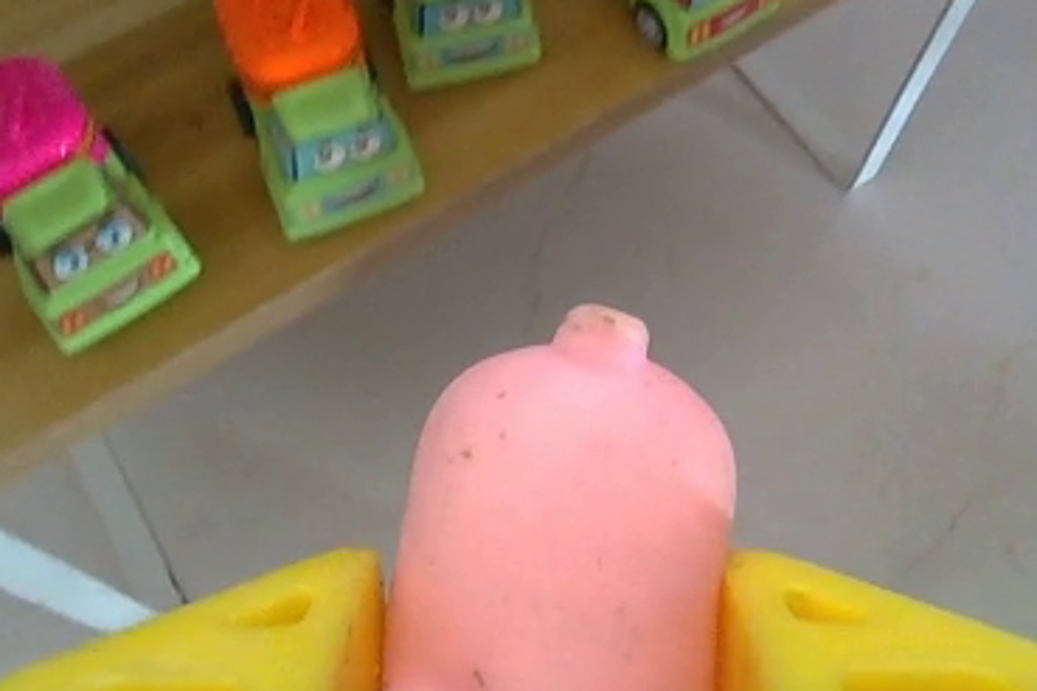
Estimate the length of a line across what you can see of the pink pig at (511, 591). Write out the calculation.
True size ≈ 2.6 cm
Edge pixels: (389, 593), (721, 588)
Size in pixels = √((721 - 389)² + (593 - 588)²) = 332 px
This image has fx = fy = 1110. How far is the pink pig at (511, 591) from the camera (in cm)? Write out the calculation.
Depth = focal length · true size / size in pixels = 1110 · 2.6 / 332 = 8.7 cm
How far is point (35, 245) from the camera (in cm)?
19.6
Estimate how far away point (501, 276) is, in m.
0.398
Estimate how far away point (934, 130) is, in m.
0.427
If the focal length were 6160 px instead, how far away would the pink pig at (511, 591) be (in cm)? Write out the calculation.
Depth = focal length · true size / size in pixels = 6160 · 2.6 / 332 = 48.2 cm
